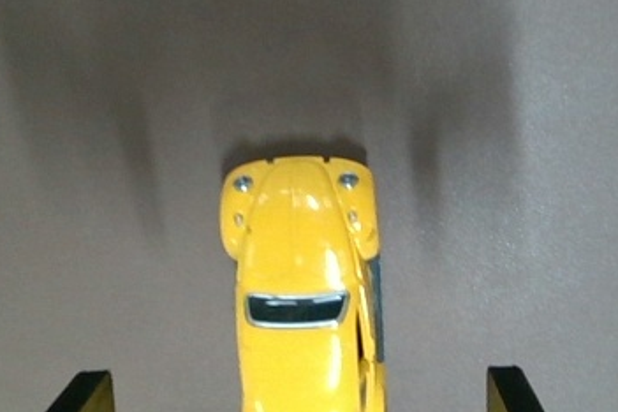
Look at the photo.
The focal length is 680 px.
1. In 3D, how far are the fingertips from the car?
19 mm
